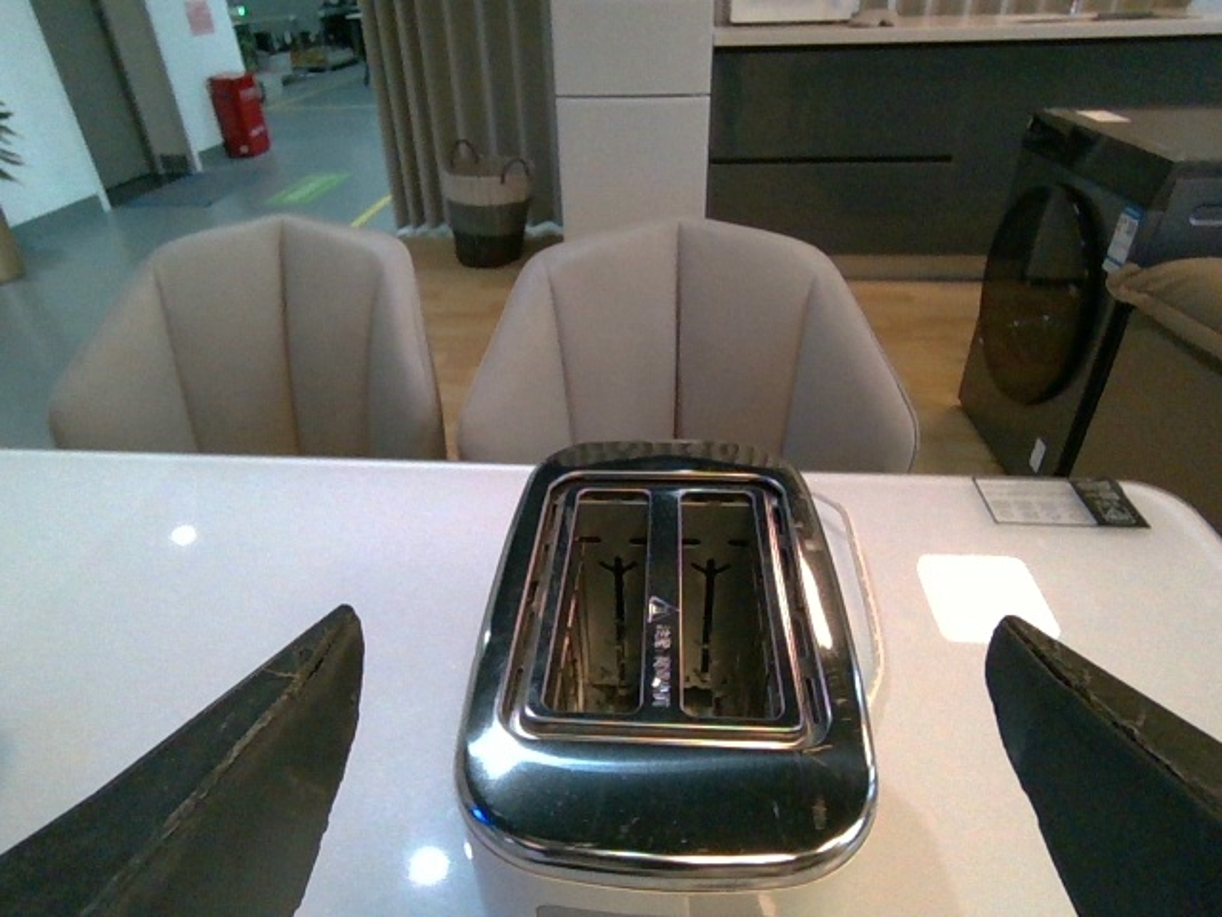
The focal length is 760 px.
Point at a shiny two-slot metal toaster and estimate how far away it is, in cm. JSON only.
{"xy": [669, 759], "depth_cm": 26.2}
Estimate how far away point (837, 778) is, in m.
0.256
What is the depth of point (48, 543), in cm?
68.0
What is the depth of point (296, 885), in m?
0.084
